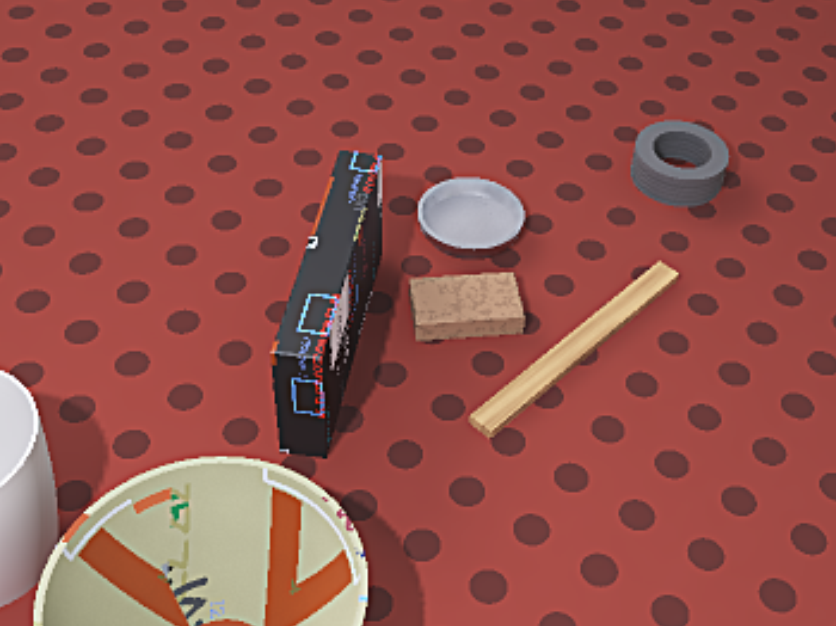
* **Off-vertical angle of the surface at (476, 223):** 90°
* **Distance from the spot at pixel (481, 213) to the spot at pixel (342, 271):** 0.14 metres
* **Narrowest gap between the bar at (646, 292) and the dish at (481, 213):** 0.06 metres
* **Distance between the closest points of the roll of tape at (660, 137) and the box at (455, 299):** 0.11 metres
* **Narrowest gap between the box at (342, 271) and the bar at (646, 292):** 0.06 metres
